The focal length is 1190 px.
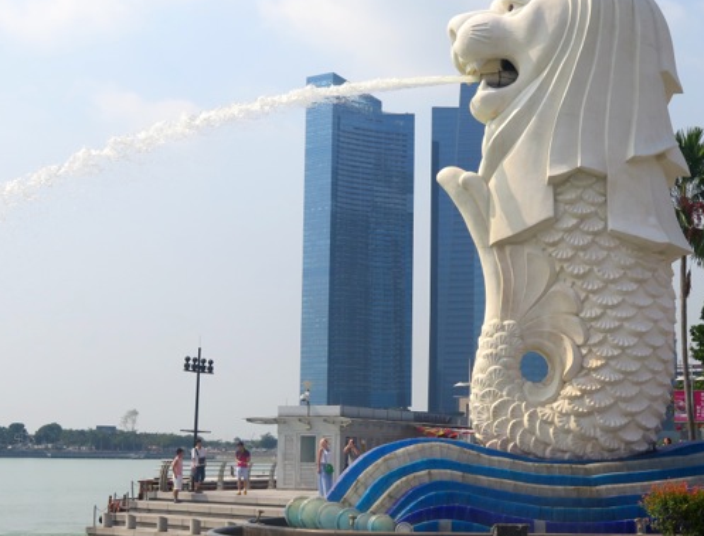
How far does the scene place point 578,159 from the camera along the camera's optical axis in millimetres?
14570

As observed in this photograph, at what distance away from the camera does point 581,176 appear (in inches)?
580

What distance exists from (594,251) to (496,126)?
2.06 m

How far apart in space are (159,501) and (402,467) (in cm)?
1199

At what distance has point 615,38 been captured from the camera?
14937mm

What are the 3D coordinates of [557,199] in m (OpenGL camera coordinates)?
(2.55, 0.85, -14.73)

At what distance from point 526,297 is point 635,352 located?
1.48m

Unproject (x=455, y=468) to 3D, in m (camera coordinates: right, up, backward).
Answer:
(1.16, -2.25, -13.32)

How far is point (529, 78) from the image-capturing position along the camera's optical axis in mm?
15090

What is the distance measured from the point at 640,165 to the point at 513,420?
141 inches

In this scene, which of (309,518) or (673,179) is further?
(673,179)

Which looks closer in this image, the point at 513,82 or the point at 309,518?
the point at 309,518

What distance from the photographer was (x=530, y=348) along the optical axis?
14.7 meters

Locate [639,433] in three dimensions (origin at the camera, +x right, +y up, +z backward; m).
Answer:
(3.47, -1.99, -14.30)

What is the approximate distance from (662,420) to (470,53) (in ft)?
17.1

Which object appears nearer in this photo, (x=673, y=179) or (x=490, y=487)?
(x=490, y=487)

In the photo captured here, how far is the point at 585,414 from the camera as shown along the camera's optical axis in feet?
46.5

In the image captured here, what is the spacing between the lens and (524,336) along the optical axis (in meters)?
14.7

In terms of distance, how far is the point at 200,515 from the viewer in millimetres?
22147

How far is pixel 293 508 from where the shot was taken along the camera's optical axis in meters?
13.1

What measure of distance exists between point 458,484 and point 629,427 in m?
2.46
